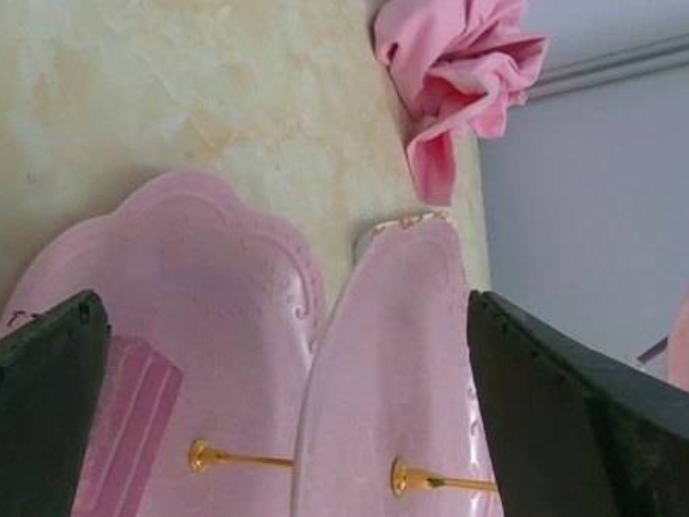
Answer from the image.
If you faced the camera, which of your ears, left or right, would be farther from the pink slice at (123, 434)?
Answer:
left
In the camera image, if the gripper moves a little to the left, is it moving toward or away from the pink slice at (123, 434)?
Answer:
toward
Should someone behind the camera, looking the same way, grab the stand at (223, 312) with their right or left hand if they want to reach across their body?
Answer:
right
